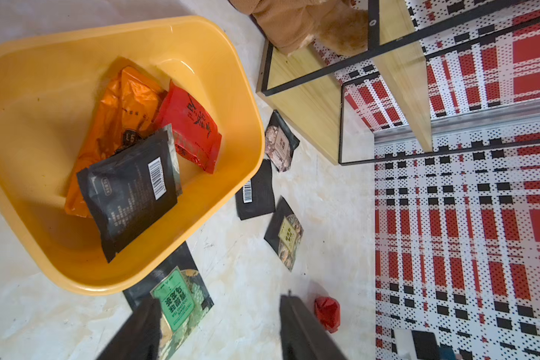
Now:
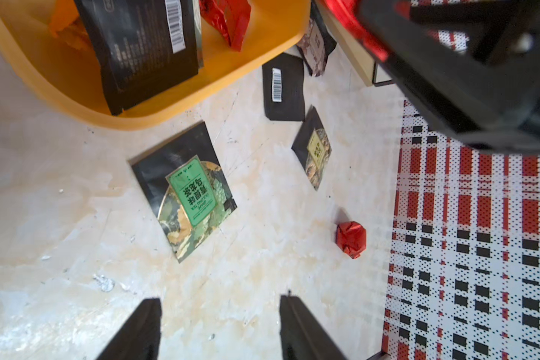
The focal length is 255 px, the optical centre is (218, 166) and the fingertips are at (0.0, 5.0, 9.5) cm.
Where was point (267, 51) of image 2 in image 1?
[238, 183]
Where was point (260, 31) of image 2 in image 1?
[229, 155]
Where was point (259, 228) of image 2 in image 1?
[235, 319]
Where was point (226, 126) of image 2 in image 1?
[203, 234]
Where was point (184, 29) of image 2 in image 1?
[164, 179]
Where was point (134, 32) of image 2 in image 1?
[125, 200]
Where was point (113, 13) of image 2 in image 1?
[111, 195]
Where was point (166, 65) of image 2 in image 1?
[150, 210]
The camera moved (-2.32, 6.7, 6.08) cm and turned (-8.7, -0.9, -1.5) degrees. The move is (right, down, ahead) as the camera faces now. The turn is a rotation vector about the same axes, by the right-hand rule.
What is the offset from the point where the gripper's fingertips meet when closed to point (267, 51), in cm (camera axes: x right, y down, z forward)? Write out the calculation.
In image 1: (238, 183)
Lens distortion: small, but non-square pixels can throw off triangulation
Depth ≈ 19.4 cm
Right of the camera ≈ 3.7 cm
Down from the camera ≈ -8.2 cm
From the fingertips = (right, down, depth) - fingertips = (3.7, -8.2, 19.4) - (0.0, 5.0, 9.5) = (3.7, -13.2, 9.9) cm
Is that point where the fingertips would close? no
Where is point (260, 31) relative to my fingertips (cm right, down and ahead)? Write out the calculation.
In image 1: (229, 155)
Lens distortion: small, but non-square pixels can throw off triangulation
Depth ≈ 26.0 cm
Right of the camera ≈ 4.3 cm
Down from the camera ≈ -13.0 cm
From the fingertips = (right, down, depth) - fingertips = (4.3, -13.0, 26.0) - (0.0, 5.0, 9.5) = (4.3, -18.0, 16.5) cm
Is that point where the fingertips would close? no
